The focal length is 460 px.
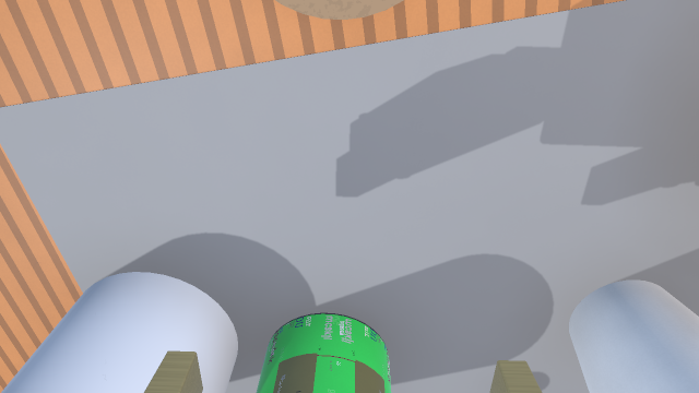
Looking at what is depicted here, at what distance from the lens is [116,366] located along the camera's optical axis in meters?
0.179

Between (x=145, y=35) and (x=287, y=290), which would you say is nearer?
(x=145, y=35)

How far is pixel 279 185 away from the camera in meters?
0.203

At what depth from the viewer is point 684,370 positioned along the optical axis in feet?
0.550

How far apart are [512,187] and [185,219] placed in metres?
0.149

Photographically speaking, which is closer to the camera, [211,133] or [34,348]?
[211,133]

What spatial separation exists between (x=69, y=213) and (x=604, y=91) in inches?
9.38

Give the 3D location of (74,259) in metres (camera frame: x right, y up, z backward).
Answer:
(-0.135, -0.031, -0.225)

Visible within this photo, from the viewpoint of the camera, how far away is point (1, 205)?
0.697 feet

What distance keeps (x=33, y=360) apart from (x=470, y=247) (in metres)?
0.193

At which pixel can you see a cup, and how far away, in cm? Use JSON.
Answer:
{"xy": [636, 340], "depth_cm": 18.9}

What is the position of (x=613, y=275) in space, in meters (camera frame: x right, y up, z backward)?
(0.128, -0.038, -0.222)

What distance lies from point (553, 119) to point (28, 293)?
0.266 m

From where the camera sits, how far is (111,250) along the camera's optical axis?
222 mm

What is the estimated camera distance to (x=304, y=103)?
0.610 ft

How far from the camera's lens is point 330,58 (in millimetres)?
177

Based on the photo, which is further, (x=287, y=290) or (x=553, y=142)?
(x=287, y=290)

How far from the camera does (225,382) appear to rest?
0.226 metres
